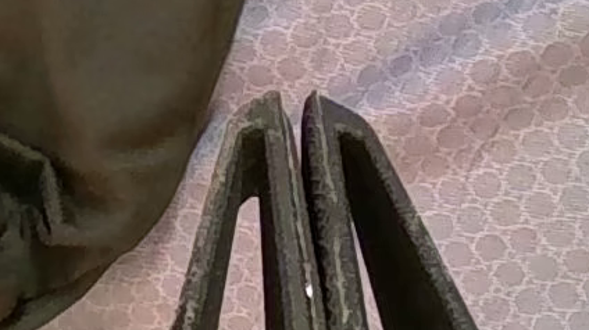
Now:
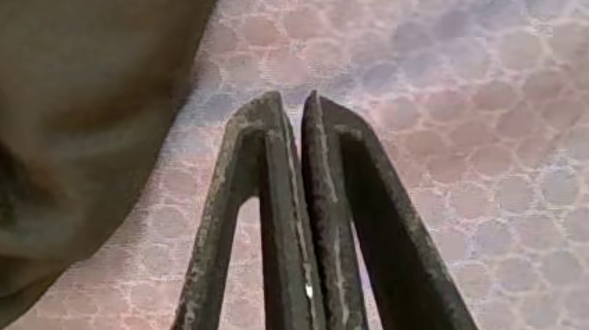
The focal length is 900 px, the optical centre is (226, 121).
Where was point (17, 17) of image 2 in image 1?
[81, 65]
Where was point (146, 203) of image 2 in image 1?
[175, 208]
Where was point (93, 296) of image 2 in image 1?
[131, 287]
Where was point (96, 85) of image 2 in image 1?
[140, 113]
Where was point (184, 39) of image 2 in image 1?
[205, 79]
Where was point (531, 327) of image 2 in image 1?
[470, 293]
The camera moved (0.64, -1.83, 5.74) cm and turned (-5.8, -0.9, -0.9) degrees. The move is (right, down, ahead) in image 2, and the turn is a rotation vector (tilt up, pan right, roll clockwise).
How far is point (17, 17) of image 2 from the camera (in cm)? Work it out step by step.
Match in image 1: (81, 65)
Lens distortion: small
Corrected for the turn = (81, 65) rotated by (5.8, 0.9, 0.9) degrees = (96, -29)
Parallax in x = 96 - 17 = 79 px
Pixels from centre = 96 - 226 = -130 px
Depth = (focal length * move right - pixels from centre * move ahead) / parallax = (900 * 0.64 - (-130) * 5.74) / 79 = (576 - (-746.2)) / 79 = 1322.2 / 79 = 16.7 cm
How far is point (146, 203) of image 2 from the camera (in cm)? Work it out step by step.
Match in image 1: (175, 208)
Lens distortion: small
Corrected for the turn = (175, 208) rotated by (5.8, 0.9, 0.9) degrees = (189, 116)
Parallax in y = 116 - 203 = -87 px
Pixels from centre = 116 - 121 = -5 px
Depth = (focal length * move down - pixels from centre * move ahead) / parallax = (900 * (-1.83) - (-5) * 5.74) / (-87) = (-1647 - (-28.7)) / (-87) = -1618.3 / (-87) = 18.6 cm
